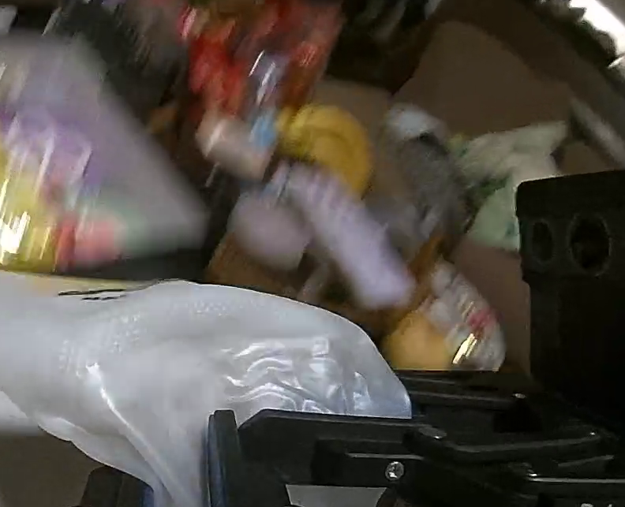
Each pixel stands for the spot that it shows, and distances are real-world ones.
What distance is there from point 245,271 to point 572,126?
1.61m

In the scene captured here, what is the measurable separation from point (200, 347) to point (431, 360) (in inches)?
18.10

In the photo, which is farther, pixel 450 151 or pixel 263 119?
pixel 450 151

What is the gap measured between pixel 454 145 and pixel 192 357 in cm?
155.1

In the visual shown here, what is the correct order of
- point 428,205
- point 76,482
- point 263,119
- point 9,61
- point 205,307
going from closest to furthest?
point 205,307 < point 76,482 < point 9,61 < point 263,119 < point 428,205

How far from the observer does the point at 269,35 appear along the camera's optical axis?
1.941 ft

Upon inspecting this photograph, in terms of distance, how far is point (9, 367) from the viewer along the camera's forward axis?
4.41 inches

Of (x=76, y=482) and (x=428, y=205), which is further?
(x=428, y=205)

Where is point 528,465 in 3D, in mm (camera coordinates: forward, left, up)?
(112, -60, -52)

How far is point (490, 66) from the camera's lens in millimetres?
1603

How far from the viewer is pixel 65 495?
26.8 cm

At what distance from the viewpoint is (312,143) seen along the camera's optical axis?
636mm

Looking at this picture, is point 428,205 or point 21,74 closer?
point 21,74

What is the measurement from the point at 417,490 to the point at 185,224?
0.33m

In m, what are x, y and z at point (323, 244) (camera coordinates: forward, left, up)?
(0.477, -0.011, 0.009)

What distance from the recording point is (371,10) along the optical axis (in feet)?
9.25

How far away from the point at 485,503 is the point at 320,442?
0.153 ft

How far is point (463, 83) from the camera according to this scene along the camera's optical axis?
1.61 meters

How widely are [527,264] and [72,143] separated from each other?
0.42m

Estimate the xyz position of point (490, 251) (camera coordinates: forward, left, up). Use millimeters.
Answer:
(1233, -475, 15)

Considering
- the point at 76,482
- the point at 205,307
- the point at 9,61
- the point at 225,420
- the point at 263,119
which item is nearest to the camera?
the point at 225,420

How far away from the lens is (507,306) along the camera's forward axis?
3.634 feet

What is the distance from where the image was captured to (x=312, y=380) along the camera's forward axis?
0.15 meters
